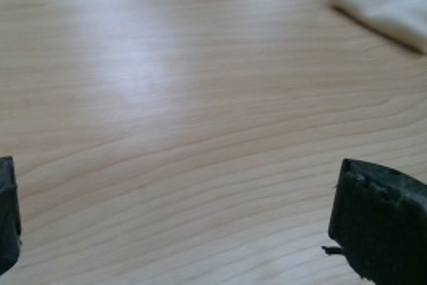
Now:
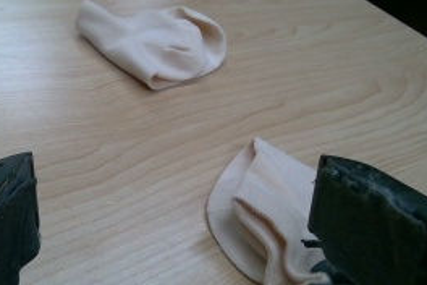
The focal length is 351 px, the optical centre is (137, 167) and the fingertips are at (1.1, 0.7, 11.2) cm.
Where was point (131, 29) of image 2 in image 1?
out of view
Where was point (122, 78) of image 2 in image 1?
[386, 43]
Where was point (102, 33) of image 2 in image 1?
[364, 1]
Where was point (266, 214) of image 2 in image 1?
out of view
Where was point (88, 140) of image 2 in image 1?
[377, 91]
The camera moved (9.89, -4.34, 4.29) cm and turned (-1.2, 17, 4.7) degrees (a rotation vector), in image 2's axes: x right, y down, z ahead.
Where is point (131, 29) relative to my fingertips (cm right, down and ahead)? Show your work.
Match in image 1: out of view, so can't triangulate
Depth by eye: about 25.1 cm
Right of the camera = (x - centre x) * depth / focal length = (131 - 137) * 25.1 / 351 = -0.4 cm
Down from the camera = (y - centre y) * depth / focal length = (29 - 167) * 25.1 / 351 = -9.9 cm
From the fingertips = (right, down, depth) - fingertips = (-0.4, -9.9, 25.1) - (1.1, 0.7, 11.2) = (-1.5, -10.6, 13.9) cm
Between the fingers? no
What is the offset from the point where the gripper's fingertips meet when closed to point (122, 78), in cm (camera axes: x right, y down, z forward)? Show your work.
Match in image 1: (386, 43)
Lens distortion: small
Corrected for the turn = (386, 43) rotated by (1.2, -17, -4.7) degrees = (245, 39)
Disparity in x = 245 - 122 = 123 px
Pixels from centre = 245 - 137 = 108 px
Depth = (focal length * move right - pixels from centre * move ahead) / disparity = (351 * 9.89 - 108 * 4.29) / 123 = (3471.39 - 463.32) / 123 = 3008.07 / 123 = 24.5 cm
Right of the camera = (x - centre x) * depth / focal length = (122 - 137) * 24.5 / 351 = -1.0 cm
Down from the camera = (y - centre y) * depth / focal length = (78 - 167) * 24.5 / 351 = -6.2 cm
From the fingertips = (right, down, depth) - fingertips = (-1.0, -6.2, 24.5) - (1.1, 0.7, 11.2) = (-2.1, -6.9, 13.3) cm
Between the fingers? no
